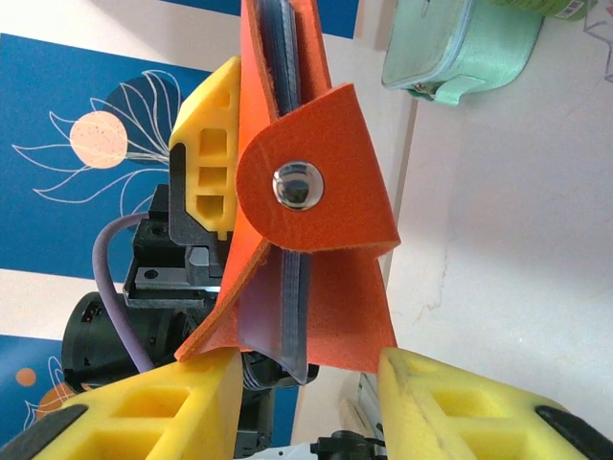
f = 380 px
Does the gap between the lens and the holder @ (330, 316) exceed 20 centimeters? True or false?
False
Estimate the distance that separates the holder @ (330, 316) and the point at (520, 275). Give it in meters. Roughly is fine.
About 0.33 meters
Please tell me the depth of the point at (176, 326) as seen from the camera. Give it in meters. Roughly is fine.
About 0.22 meters
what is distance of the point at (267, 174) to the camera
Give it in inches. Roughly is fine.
About 3 inches
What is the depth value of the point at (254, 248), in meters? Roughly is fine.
About 0.08 meters
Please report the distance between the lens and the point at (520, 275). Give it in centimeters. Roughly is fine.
About 36 centimeters
